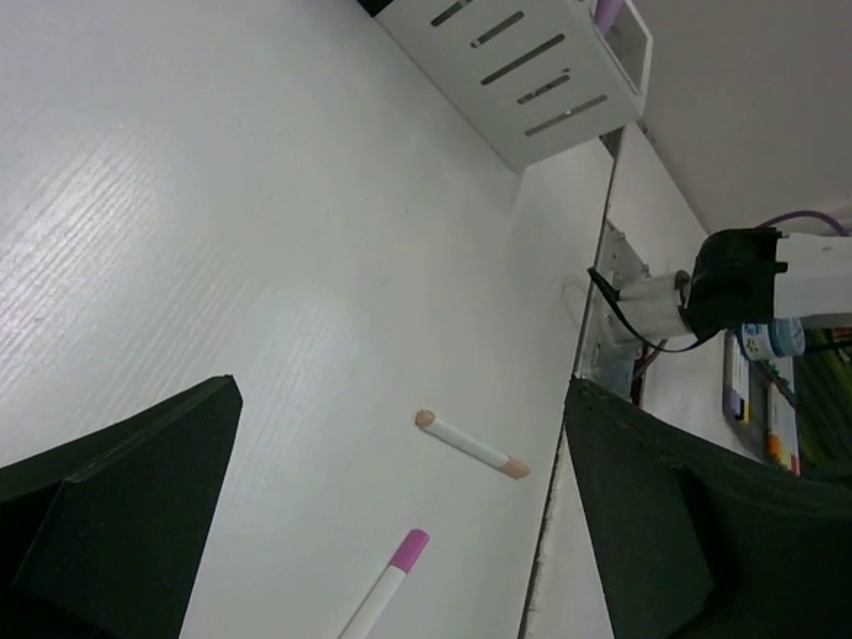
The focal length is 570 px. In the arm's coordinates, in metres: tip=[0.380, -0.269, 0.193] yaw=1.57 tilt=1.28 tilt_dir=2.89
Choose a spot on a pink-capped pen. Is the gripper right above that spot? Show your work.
Pink-capped pen: pixel (353, 633)
Going straight down, the gripper lands at: (167, 448)
Error right in the image ≈ 0.120 m
Error up in the image ≈ -0.099 m
Image right, in the arm's axes = (cos(yaw), sin(yaw)) = (cos(1.57), sin(1.57)) = (0.001, 1.000)
Image up, in the arm's axes = (-sin(yaw), cos(yaw)) = (-1.000, 0.001)
Move = error right * image right + error up * image up = 0.120 * (0.001, 1.000) + (-0.099) * (-1.000, 0.001) = (0.099, 0.120) m
Target = tip + move = (0.380, -0.269) + (0.099, 0.120) = (0.479, -0.149) m
Length of the move = sqrt(0.099^2 + 0.120^2) = 0.156 m
Lined up (within 0.02 m)? 0.156 >= 0.02, so no
